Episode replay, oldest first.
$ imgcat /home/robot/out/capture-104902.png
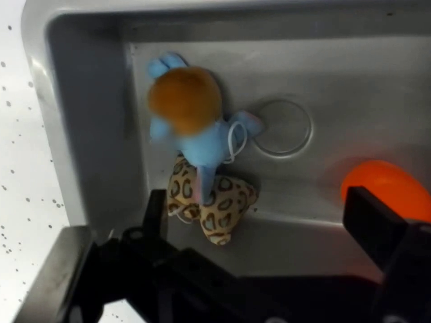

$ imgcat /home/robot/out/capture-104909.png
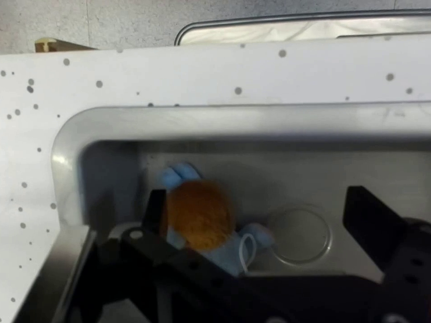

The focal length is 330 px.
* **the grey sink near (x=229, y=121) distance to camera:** 14.1 centimetres
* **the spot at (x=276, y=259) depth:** 23.3 centimetres
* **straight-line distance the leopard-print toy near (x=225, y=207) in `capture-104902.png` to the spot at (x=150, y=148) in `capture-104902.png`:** 7.9 centimetres
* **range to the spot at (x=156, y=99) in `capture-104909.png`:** 14.4 centimetres
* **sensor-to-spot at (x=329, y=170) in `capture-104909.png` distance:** 21.7 centimetres
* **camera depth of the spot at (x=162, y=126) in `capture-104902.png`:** 21.8 centimetres
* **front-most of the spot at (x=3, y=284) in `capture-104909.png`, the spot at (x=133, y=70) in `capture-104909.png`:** the spot at (x=133, y=70) in `capture-104909.png`
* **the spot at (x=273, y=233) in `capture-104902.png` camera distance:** 23.5 centimetres
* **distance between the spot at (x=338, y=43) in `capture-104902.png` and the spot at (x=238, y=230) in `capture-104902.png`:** 13.9 centimetres
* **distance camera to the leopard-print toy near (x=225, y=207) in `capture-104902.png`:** 21.9 centimetres
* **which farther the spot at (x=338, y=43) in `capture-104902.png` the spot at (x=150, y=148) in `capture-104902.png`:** the spot at (x=150, y=148) in `capture-104902.png`
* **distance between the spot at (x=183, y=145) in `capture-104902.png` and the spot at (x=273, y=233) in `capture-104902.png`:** 8.8 centimetres
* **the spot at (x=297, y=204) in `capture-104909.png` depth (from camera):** 22.4 centimetres
